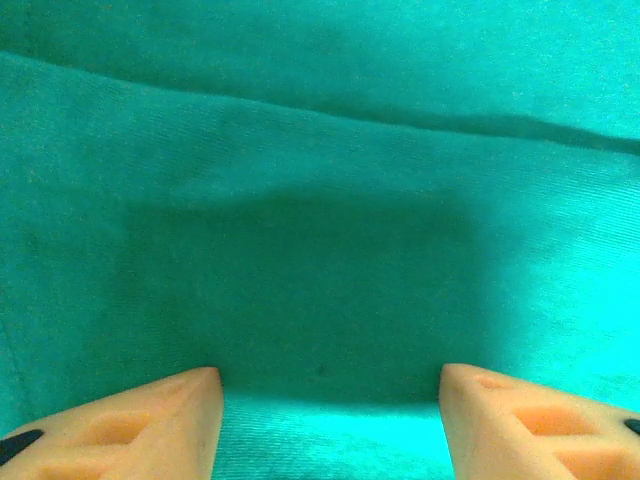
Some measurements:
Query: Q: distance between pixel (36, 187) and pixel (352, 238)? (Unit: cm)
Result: 7 cm.
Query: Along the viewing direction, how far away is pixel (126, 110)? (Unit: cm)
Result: 9 cm.
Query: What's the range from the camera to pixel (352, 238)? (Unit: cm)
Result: 9 cm.
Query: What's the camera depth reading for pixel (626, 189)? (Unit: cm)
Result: 9 cm.
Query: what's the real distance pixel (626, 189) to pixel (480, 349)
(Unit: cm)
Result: 5 cm.
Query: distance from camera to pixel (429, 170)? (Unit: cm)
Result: 9 cm.
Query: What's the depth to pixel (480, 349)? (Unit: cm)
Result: 10 cm.
